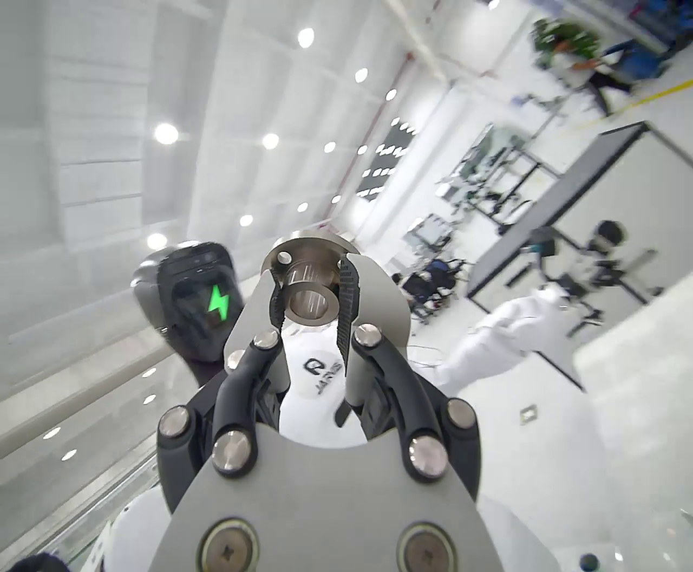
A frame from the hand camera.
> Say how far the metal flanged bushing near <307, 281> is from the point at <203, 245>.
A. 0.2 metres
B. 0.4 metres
B.
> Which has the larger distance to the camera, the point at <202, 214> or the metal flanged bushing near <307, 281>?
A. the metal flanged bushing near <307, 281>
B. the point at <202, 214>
B.
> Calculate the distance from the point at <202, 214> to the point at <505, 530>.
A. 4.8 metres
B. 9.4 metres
A.
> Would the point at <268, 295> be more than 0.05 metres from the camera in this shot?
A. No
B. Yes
B.
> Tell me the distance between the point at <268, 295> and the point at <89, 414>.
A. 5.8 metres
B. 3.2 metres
A.
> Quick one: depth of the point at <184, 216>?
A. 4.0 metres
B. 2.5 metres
A.
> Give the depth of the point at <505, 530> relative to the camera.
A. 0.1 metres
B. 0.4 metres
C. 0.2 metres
B.
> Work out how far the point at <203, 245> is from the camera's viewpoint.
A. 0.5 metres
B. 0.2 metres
A.
